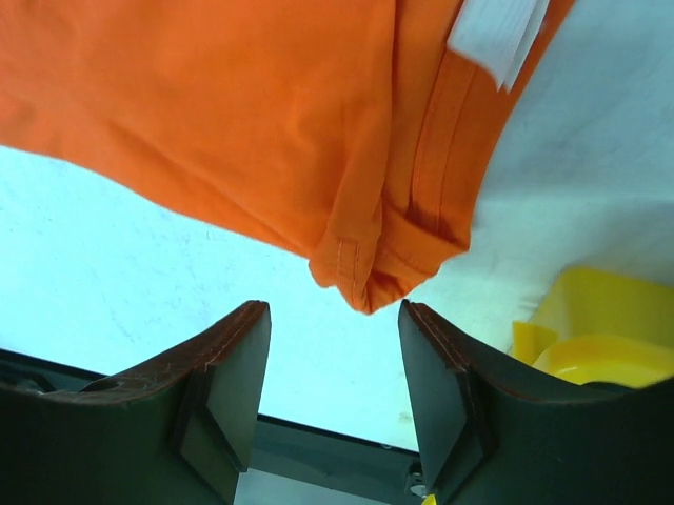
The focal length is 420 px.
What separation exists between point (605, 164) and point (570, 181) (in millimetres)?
13

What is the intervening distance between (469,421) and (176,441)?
0.163ft

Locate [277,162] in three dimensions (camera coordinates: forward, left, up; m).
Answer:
(0.168, 0.023, 0.036)

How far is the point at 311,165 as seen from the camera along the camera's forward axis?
167 millimetres

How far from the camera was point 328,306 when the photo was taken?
0.25m

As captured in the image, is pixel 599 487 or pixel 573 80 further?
pixel 573 80

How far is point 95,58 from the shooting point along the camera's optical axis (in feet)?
0.52

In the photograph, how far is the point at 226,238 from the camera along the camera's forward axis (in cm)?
22.8

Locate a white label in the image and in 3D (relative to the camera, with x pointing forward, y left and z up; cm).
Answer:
[494, 42], at (13.2, -5.1, 6.7)

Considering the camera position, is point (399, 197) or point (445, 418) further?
point (399, 197)

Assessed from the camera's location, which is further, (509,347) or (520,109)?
(509,347)

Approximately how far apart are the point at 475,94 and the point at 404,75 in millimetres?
26

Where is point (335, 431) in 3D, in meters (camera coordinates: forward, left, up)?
(0.366, -0.001, -0.160)

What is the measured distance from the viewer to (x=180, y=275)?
0.859ft

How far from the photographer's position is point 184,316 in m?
0.29

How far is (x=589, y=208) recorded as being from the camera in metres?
0.16

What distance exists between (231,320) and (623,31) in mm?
144

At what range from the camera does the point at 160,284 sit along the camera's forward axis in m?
0.28
